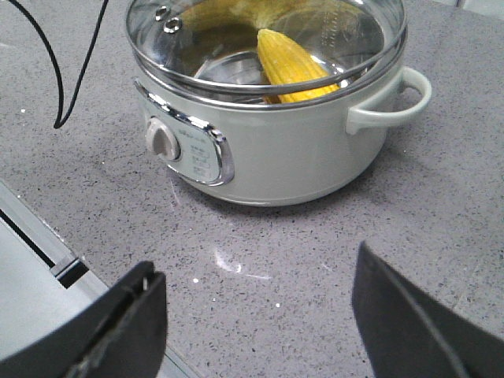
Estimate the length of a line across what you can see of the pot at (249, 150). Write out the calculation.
Physical size ~ 22.8 cm
Opposite edges: (139, 103), (428, 103)
Apparent size = 428 - 139 = 289 px
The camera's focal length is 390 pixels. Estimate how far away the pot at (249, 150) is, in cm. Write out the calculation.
Depth = focal length * physical size / apparent size = 390 * 22.8 / 289 = 30.8 cm
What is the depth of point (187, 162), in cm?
32.7
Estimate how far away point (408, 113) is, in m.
0.277
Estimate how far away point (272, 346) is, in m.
0.297
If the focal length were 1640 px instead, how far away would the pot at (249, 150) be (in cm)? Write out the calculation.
Depth = focal length * physical size / apparent size = 1640 * 22.8 / 289 = 129.4 cm
